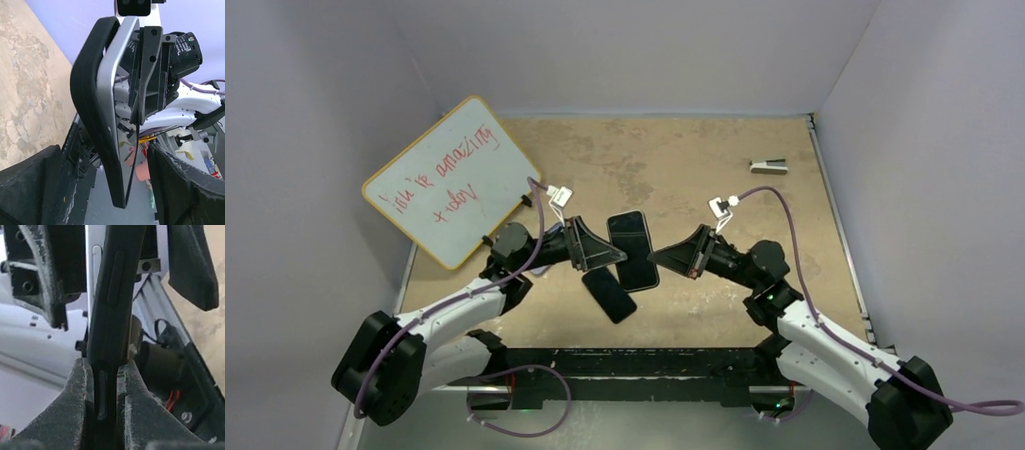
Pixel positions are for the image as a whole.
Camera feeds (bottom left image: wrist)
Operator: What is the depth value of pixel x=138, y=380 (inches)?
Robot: 4.7 in.
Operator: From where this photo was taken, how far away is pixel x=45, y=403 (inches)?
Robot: 42.9 in.
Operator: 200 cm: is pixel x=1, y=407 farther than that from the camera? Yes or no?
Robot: No.
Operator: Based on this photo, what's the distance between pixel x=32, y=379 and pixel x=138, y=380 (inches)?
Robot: 34.7 in.
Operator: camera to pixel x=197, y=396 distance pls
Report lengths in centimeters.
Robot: 51.1 cm.
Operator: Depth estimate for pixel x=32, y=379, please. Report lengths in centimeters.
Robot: 97.6 cm.
